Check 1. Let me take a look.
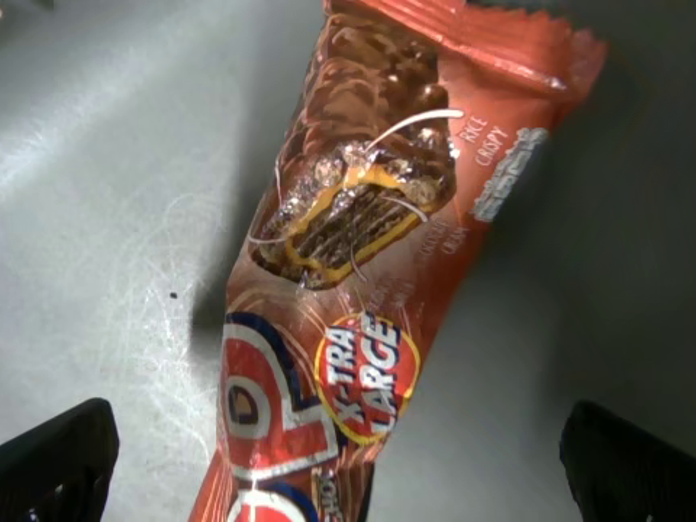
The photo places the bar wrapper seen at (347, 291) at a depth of 8.5 centimeters.
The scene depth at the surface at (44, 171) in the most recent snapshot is 11.2 centimeters.
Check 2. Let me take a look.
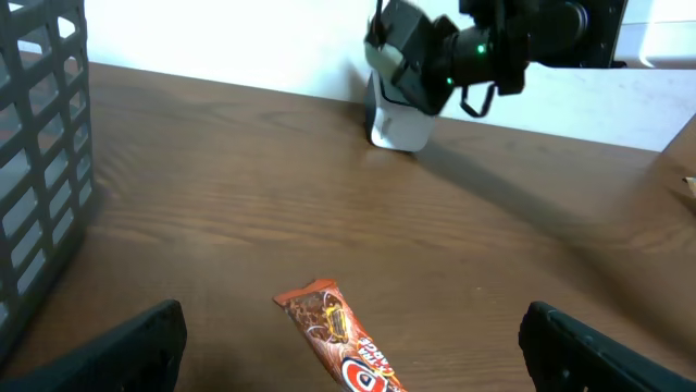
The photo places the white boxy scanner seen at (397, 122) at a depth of 49.5 centimeters.
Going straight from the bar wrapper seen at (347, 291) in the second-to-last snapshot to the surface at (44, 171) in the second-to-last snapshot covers 8.3 centimeters.
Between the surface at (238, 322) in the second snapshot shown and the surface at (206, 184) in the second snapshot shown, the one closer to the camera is the surface at (238, 322) in the second snapshot shown.
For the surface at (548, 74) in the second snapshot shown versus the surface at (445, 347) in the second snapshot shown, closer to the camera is the surface at (445, 347) in the second snapshot shown.
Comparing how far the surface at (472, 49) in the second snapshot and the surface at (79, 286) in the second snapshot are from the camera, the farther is the surface at (472, 49) in the second snapshot.
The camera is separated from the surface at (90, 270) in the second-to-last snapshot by 11.5 centimeters.
